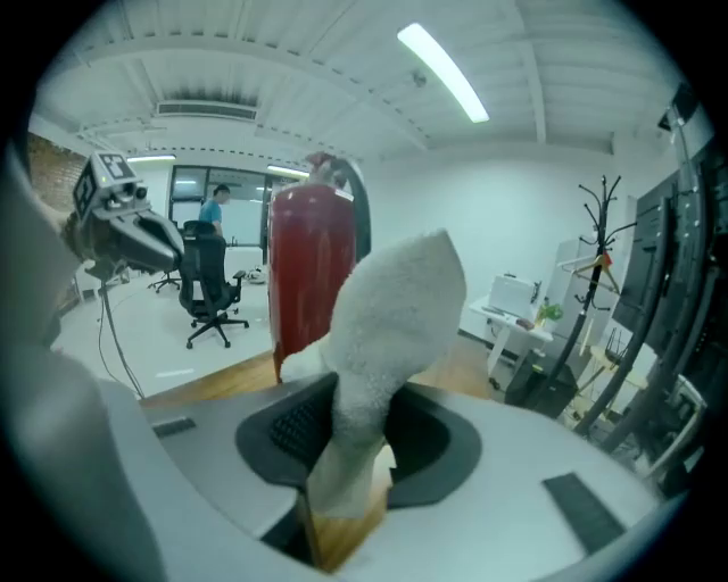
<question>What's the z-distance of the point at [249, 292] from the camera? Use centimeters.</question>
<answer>265.1 cm</answer>
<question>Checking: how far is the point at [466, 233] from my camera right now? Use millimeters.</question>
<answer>2032 mm</answer>
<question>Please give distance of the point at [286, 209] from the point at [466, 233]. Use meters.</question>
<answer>2.475 m</answer>
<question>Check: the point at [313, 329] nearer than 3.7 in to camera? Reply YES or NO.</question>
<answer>NO</answer>
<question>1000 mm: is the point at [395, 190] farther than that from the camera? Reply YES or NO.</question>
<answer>YES</answer>
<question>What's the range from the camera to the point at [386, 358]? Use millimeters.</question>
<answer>69 mm</answer>
